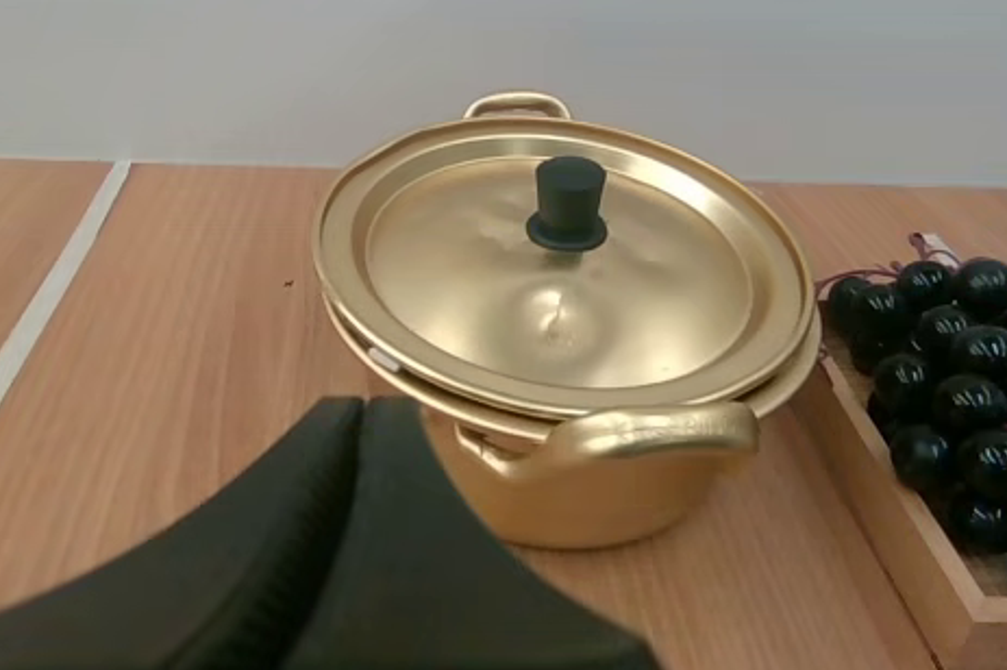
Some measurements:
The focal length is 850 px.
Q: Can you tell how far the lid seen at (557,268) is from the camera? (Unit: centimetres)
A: It's about 28 centimetres away.
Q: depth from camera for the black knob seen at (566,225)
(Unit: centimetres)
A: About 28 centimetres from the camera.
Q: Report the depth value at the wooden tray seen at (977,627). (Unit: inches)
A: The depth is 9 inches.
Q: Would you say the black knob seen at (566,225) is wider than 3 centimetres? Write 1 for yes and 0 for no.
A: 0
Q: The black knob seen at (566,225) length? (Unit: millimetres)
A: About 31 millimetres.
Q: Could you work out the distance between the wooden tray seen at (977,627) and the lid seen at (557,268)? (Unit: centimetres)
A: Around 15 centimetres, point to point.
